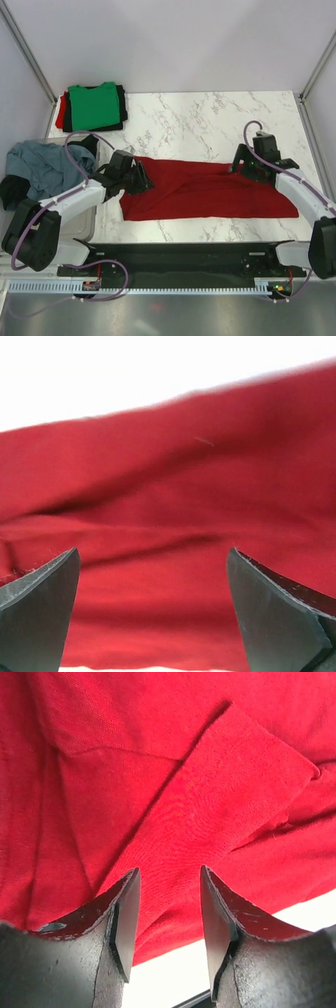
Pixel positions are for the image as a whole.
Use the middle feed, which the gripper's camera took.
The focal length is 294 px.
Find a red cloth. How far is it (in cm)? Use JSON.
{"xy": [180, 486], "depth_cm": 21.0}
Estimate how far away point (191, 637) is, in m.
0.223
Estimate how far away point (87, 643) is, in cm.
26.1
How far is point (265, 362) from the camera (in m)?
0.178
